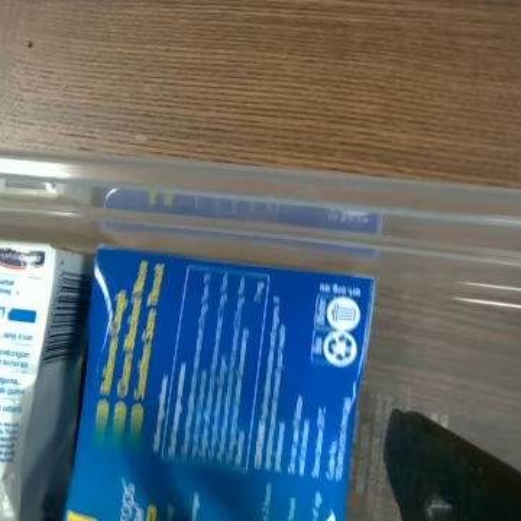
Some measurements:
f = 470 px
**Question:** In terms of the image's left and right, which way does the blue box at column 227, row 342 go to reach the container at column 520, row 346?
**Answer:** right

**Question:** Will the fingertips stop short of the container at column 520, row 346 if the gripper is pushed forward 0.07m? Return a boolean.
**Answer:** false

